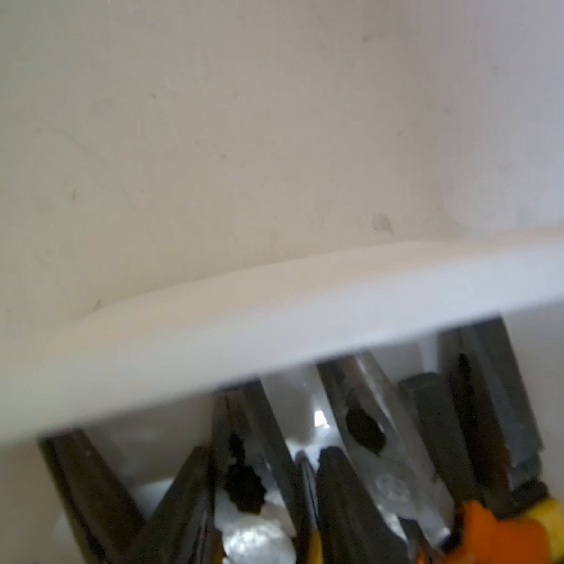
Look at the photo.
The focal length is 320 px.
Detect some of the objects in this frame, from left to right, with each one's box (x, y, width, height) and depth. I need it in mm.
1. dark gray metal tool: [296, 452, 23, 79]; 101 mm
2. dark gray metal tool: [318, 352, 137, 194]; 81 mm
3. dark gray metal tool: [398, 373, 81, 130]; 94 mm
4. dark gray metal tool: [450, 318, 96, 199]; 88 mm

